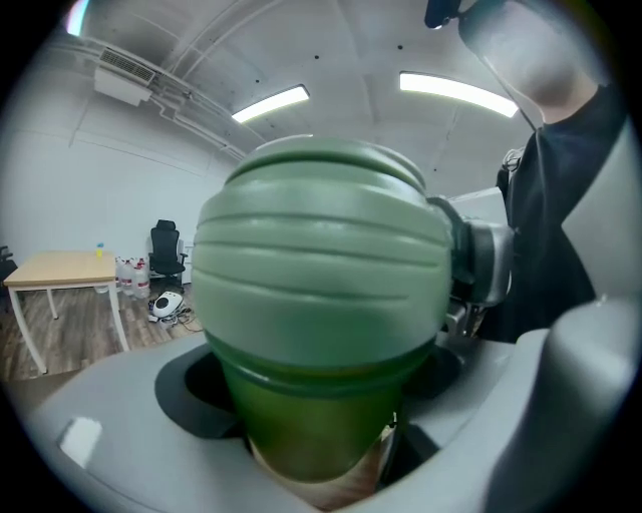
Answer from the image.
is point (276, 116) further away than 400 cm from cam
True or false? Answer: false
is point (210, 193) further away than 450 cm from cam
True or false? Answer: false
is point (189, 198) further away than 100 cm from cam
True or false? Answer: true
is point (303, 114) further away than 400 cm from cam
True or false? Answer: false
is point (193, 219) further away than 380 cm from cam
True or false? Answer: false
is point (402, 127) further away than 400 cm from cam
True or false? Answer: false
